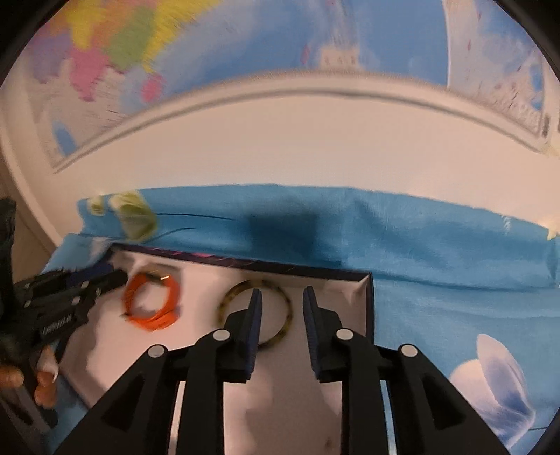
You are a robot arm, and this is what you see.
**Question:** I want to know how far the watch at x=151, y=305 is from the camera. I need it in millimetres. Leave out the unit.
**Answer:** 179

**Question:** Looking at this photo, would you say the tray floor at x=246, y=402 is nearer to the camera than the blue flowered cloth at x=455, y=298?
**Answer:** Yep.

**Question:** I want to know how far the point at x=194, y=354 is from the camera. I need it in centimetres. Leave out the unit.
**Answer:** 6.5

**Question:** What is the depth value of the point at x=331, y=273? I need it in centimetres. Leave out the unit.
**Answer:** 15.5

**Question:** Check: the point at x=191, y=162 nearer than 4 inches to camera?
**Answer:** Nope.

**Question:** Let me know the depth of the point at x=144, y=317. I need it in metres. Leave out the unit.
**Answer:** 0.169

